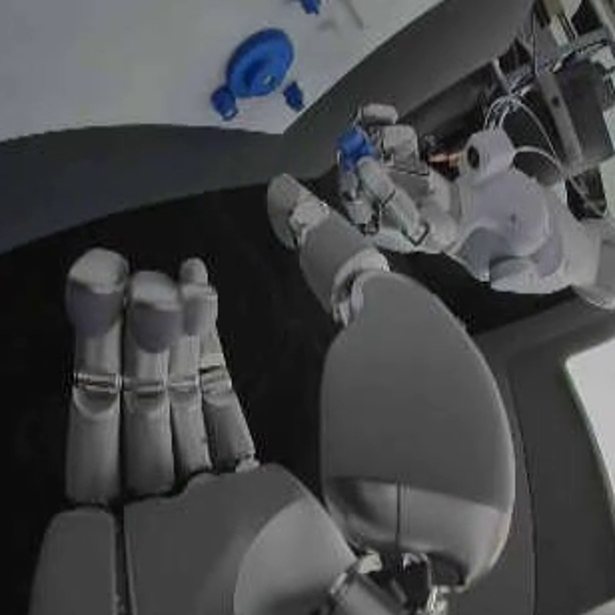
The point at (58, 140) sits 12.4 cm from the camera.
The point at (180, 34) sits 12.5 cm from the camera.
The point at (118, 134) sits 16.8 cm from the camera.
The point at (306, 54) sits 22.0 cm from the camera.
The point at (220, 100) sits 19.5 cm from the camera.
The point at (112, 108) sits 13.7 cm from the camera.
